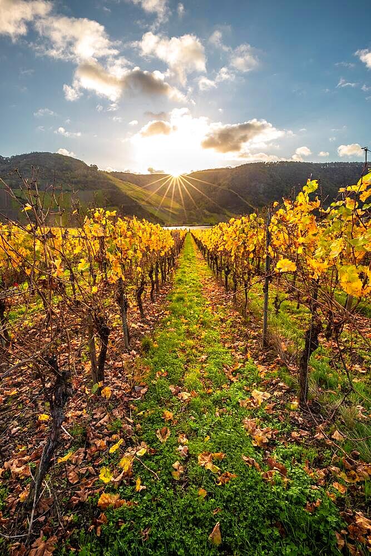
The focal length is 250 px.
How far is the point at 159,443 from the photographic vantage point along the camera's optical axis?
3627 millimetres

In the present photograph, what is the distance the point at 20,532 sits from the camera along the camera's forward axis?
267cm

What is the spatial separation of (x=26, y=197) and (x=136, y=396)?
3.74m

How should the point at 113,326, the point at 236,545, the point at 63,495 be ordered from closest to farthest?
1. the point at 236,545
2. the point at 63,495
3. the point at 113,326

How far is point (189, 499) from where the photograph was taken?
114 inches

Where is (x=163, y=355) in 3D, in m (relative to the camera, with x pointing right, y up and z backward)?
(-0.50, -1.78, -5.79)

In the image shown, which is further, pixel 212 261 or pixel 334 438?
pixel 212 261

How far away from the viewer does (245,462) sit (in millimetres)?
3240

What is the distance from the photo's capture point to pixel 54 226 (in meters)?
3.45

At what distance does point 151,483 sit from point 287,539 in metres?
1.56

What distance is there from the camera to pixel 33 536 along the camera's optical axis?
8.69ft

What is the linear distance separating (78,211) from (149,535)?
3983mm

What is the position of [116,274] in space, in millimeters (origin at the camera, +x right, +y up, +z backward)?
(-1544, 68, -5613)

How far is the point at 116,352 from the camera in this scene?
6.08 meters

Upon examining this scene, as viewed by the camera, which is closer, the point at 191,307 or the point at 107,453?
the point at 107,453

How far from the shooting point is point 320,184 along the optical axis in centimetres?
405

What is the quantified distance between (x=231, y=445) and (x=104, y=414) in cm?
213

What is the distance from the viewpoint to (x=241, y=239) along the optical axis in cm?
834

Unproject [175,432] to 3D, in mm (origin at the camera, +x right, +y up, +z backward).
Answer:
(-152, -2340, -3803)

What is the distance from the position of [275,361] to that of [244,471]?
2529 millimetres

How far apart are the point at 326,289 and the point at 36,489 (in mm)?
4401

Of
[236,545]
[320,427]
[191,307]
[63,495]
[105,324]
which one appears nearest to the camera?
[236,545]

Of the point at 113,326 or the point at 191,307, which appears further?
the point at 191,307
